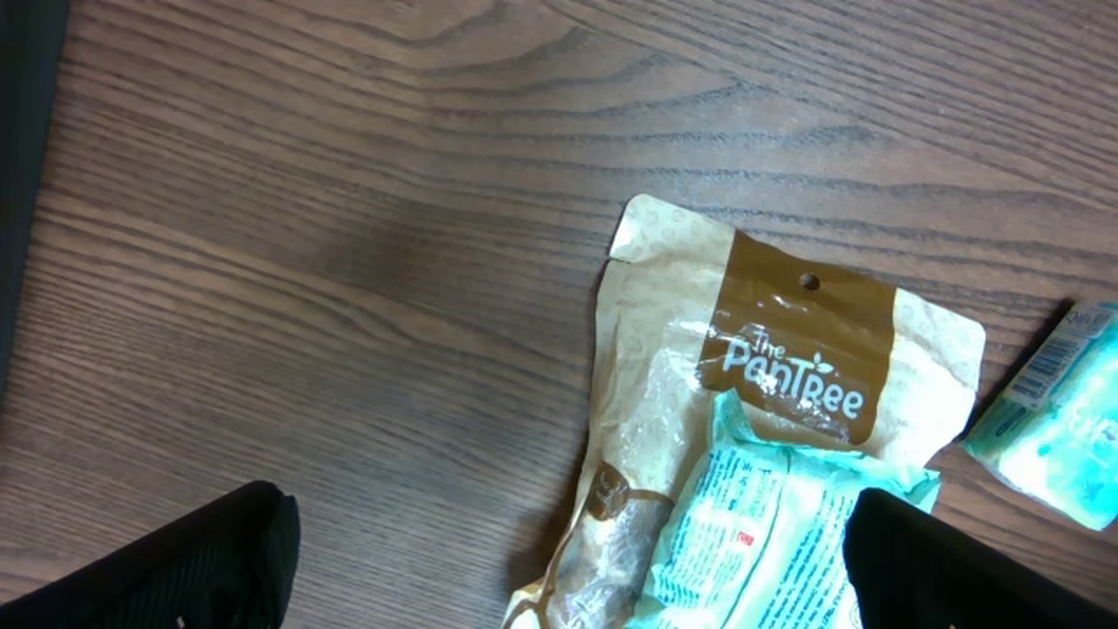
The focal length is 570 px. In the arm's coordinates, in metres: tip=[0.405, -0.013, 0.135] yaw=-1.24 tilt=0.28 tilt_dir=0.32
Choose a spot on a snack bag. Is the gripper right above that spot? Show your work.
Snack bag: at (844, 359)
Spot straight below the gripper: (558, 339)
Offset right in the image ≈ 0.105 m
Offset up in the image ≈ -0.001 m
Image right, in the arm's axes = (cos(yaw), sin(yaw)) = (cos(-1.24), sin(-1.24)) = (0.325, -0.946)
Image up, in the arm's axes = (-sin(yaw), cos(yaw)) = (0.946, 0.325)
Move = offset right * image right + offset up * image up = 0.105 * (0.325, -0.946) + (-0.001) * (0.946, 0.325) = (0.033, -0.100) m
Goal = tip + move = (0.405, -0.013) + (0.033, -0.100) = (0.438, -0.113) m
Length of the move = sqrt(0.033^2 + (-0.100)^2) = 0.105 m
Lined up (within 0.02 m)? 0.105 >= 0.02, so no
